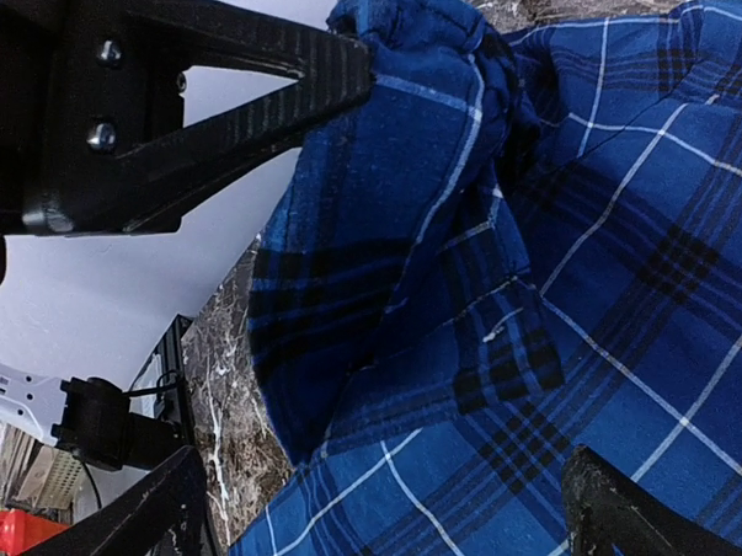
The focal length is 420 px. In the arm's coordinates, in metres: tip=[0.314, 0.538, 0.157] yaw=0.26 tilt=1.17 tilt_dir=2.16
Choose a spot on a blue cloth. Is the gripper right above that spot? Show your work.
Blue cloth: pixel (570, 177)
Where the gripper would land: (541, 486)
Gap right in the picture ≈ 0.055 m
Gap up in the picture ≈ 0.168 m
Picture right, in the arm's axes = (cos(yaw), sin(yaw)) = (cos(0.26), sin(0.26)) = (0.966, 0.257)
Picture up, in the arm's axes = (-sin(yaw), cos(yaw)) = (-0.257, 0.966)
Move = gap right · picture right + gap up · picture up = 0.055 · (0.966, 0.257) + 0.168 · (-0.257, 0.966) = (0.010, 0.176) m
New position = tip + move = (0.314, 0.538) + (0.010, 0.176) = (0.324, 0.714) m
Distance to move = √(0.010² + 0.176²) = 0.176 m
Lined up (within 0.02 m)? 0.176 ≥ 0.02, so no
